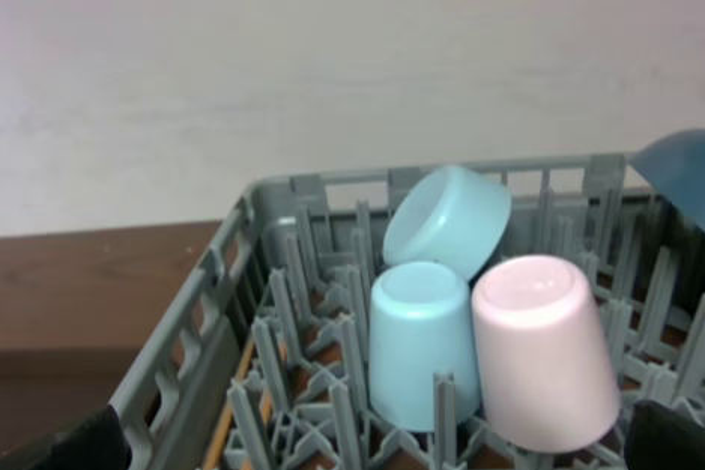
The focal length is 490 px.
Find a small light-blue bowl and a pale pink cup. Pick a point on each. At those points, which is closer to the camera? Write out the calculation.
Small light-blue bowl: at (448, 224), depth: about 35.0 cm
Pale pink cup: at (549, 382), depth: about 23.2 cm
Compare the depths: 23.2 < 35.0
Closer to the camera: pale pink cup
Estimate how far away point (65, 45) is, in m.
0.53
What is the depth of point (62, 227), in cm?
64.8
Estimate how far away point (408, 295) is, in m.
0.27
